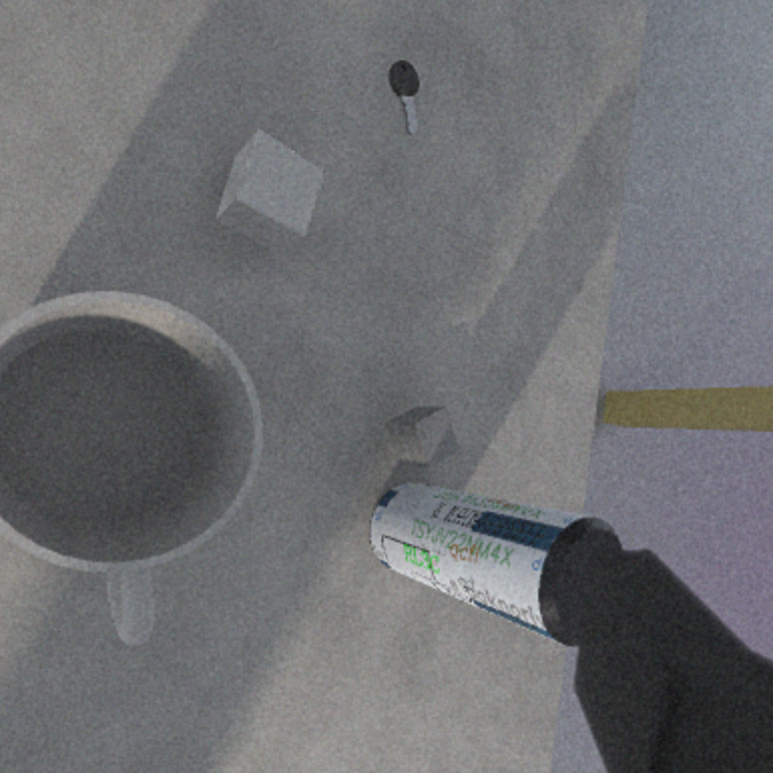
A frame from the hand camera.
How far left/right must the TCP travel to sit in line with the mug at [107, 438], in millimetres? 97mm to the left.
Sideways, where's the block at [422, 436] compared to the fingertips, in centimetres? 4.2cm to the right.
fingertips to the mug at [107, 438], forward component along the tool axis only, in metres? 0.159m.
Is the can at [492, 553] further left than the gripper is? Nope.
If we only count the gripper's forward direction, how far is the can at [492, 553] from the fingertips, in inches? 5.3in.
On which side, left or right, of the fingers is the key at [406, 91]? Right.
